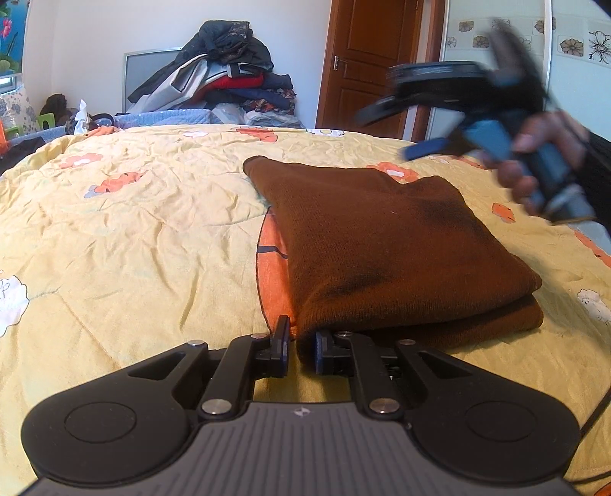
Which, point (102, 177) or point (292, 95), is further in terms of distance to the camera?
point (292, 95)

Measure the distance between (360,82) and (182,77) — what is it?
1.53 metres

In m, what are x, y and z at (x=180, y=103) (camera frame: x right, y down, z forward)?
(-0.788, -0.980, 1.546)

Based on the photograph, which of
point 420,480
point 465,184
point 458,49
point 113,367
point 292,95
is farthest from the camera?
point 292,95

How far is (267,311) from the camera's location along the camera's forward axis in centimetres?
16.8

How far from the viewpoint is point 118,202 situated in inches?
10.09

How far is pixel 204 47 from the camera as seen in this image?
1.47 meters

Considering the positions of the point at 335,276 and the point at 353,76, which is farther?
the point at 353,76

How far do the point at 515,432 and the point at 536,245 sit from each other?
38.8 centimetres

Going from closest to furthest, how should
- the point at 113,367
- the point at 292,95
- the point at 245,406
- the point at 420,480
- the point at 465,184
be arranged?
the point at 420,480, the point at 245,406, the point at 113,367, the point at 465,184, the point at 292,95

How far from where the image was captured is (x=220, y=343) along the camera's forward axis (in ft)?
0.47

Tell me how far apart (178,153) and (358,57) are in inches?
93.31

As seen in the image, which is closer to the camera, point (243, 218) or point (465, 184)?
point (243, 218)

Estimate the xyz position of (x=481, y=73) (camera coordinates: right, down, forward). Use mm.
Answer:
(138, -138, 153)

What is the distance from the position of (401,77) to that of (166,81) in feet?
5.90

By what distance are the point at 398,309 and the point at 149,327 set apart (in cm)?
13.5

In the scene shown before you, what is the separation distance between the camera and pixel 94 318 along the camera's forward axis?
136 mm

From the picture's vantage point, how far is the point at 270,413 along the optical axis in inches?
2.27

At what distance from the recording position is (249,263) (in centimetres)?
20.5

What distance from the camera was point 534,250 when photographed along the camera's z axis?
11.20 inches

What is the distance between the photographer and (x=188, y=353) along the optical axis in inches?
3.46

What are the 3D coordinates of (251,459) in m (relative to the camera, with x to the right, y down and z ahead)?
(-0.009, 0.039, 0.043)

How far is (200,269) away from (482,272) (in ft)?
0.63
